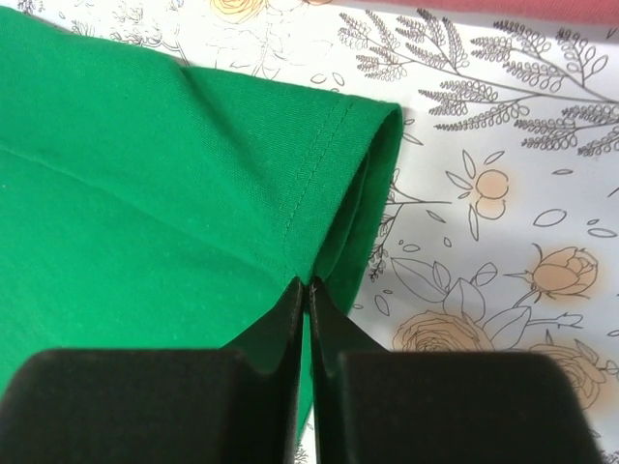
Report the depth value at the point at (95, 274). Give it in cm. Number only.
24.3
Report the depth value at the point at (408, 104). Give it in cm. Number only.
14.0
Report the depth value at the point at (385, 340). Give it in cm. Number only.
16.5
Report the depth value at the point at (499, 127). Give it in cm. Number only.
12.8
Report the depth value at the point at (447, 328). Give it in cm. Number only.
15.1
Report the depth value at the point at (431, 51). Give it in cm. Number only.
13.2
